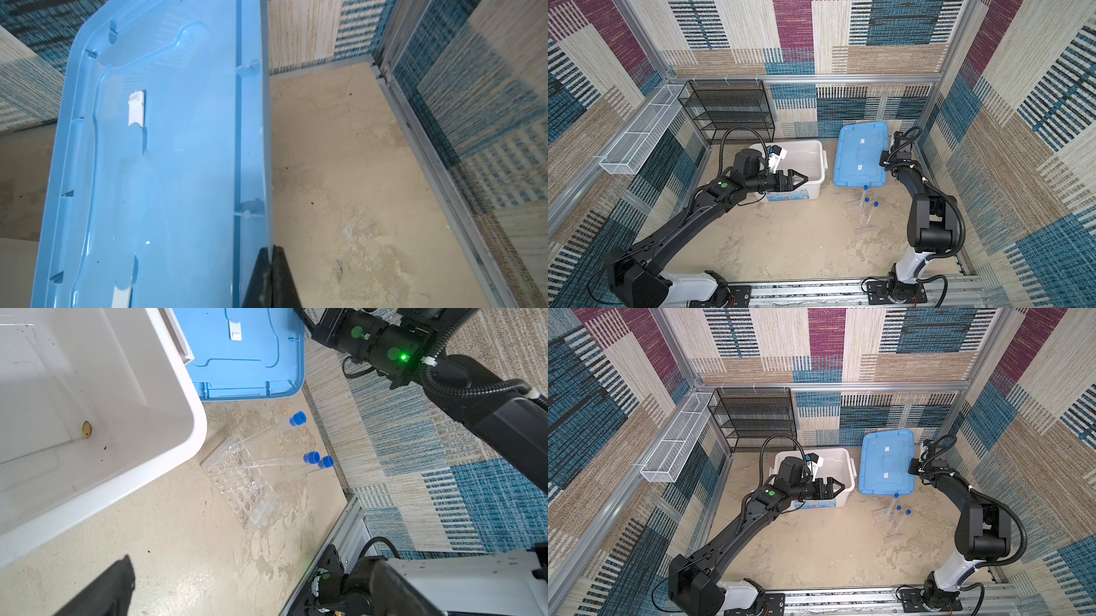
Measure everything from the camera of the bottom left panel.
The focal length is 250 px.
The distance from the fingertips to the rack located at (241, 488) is 35.5 cm.
